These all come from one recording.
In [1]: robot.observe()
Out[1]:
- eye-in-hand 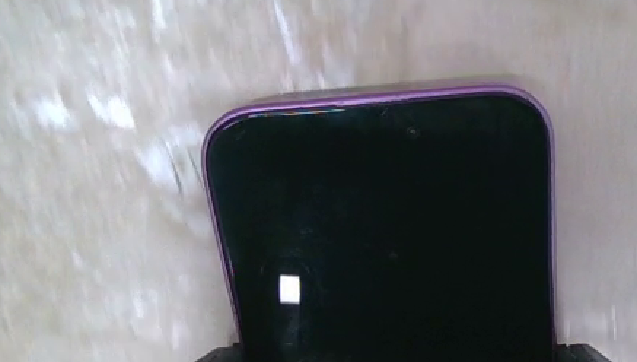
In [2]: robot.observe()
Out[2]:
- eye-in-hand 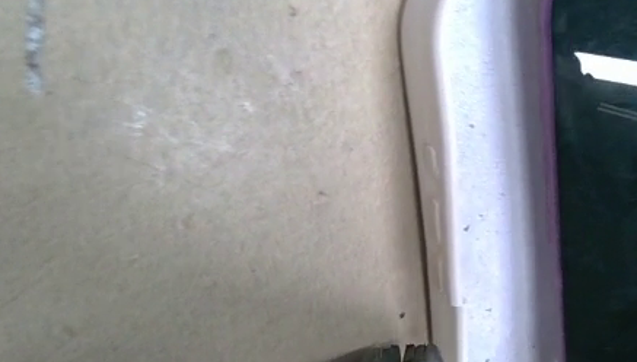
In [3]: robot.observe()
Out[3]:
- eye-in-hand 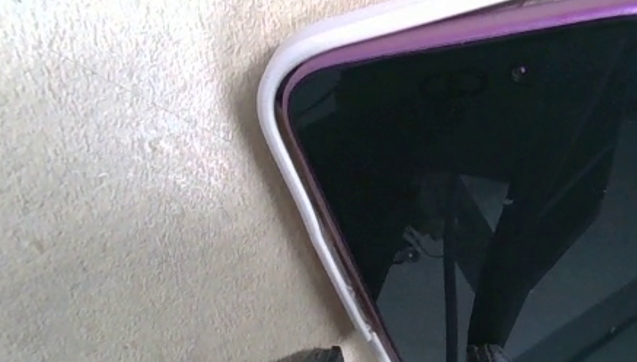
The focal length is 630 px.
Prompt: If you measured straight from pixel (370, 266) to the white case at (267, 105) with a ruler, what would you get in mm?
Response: 39 mm

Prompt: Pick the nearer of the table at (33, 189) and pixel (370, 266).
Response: the table at (33, 189)

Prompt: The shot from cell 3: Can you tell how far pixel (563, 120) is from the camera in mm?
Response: 113 mm

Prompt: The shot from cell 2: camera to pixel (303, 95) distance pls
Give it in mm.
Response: 113 mm

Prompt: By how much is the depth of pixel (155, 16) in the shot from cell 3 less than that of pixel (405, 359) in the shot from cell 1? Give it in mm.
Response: 27 mm

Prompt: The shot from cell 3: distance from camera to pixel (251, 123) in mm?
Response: 125 mm

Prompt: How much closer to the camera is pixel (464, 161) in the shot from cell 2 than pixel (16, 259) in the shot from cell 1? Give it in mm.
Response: 20 mm

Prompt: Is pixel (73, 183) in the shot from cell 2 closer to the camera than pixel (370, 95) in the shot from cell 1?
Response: yes

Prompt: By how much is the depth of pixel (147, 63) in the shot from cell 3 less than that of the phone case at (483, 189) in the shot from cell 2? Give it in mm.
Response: 25 mm

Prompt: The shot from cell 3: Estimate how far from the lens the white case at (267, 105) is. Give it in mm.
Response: 120 mm

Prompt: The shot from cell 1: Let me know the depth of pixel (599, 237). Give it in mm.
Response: 138 mm

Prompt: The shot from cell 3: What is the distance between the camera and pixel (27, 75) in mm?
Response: 103 mm

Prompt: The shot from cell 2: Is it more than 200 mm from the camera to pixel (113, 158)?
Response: no

